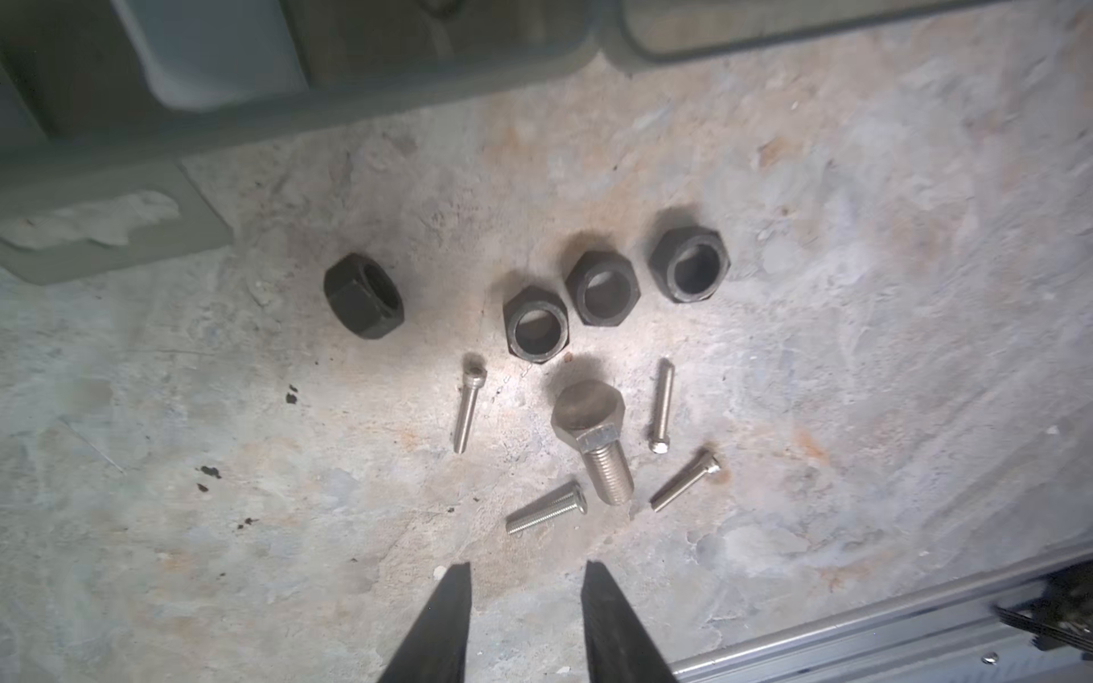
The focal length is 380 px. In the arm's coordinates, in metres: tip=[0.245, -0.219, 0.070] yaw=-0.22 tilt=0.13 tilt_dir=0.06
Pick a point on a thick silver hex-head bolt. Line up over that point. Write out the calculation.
Thick silver hex-head bolt: pixel (590, 408)
Spot straight below the gripper: (510, 424)
Error right in the picture ≈ 0.028 m
Error up in the picture ≈ 0.014 m
Picture right, in the arm's axes = (cos(yaw), sin(yaw)) = (cos(-0.22), sin(-0.22)) = (0.976, -0.218)
Picture up, in the arm's axes = (-sin(yaw), cos(yaw)) = (0.218, 0.976)
Move = error right × picture right + error up × picture up = 0.028 × (0.976, -0.218) + 0.014 × (0.218, 0.976) = (0.030, 0.008) m
Goal = tip + move = (0.245, -0.219) + (0.030, 0.008) = (0.275, -0.211) m
Distance to move = √(0.030² + 0.008²) = 0.031 m
Lined up already (within 0.02 m)? 0.031 ≥ 0.02, so no
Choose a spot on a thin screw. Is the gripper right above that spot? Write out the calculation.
Thin screw: pixel (472, 375)
Spot straight below the gripper: (510, 424)
Error right in the picture ≈ -0.013 m
Error up in the picture ≈ 0.023 m
Picture right, in the arm's axes = (cos(yaw), sin(yaw)) = (cos(-0.22), sin(-0.22)) = (0.976, -0.218)
Picture up, in the arm's axes = (-sin(yaw), cos(yaw)) = (0.218, 0.976)
Move = error right × picture right + error up × picture up = -0.013 × (0.976, -0.218) + 0.023 × (0.218, 0.976) = (-0.008, 0.025) m
Goal = tip + move = (0.245, -0.219) + (-0.008, 0.025) = (0.237, -0.194) m
Distance to move = √((-0.008)² + 0.025²) = 0.026 m
Lined up (within 0.02 m)? 0.026 ≥ 0.02, so no
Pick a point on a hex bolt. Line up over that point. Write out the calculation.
Hex bolt: pixel (707, 465)
Spot straight below the gripper: (510, 424)
Error right in the picture ≈ 0.084 m
Error up in the picture ≈ -0.022 m
Picture right, in the arm's axes = (cos(yaw), sin(yaw)) = (cos(-0.22), sin(-0.22)) = (0.976, -0.218)
Picture up, in the arm's axes = (-sin(yaw), cos(yaw)) = (0.218, 0.976)
Move = error right × picture right + error up × picture up = 0.084 × (0.976, -0.218) + (-0.022) × (0.218, 0.976) = (0.077, -0.040) m
Goal = tip + move = (0.245, -0.219) + (0.077, -0.040) = (0.322, -0.259) m
Distance to move = √(0.077² + (-0.040)²) = 0.087 m
Lined up already (within 0.02 m)? 0.087 ≥ 0.02, so no
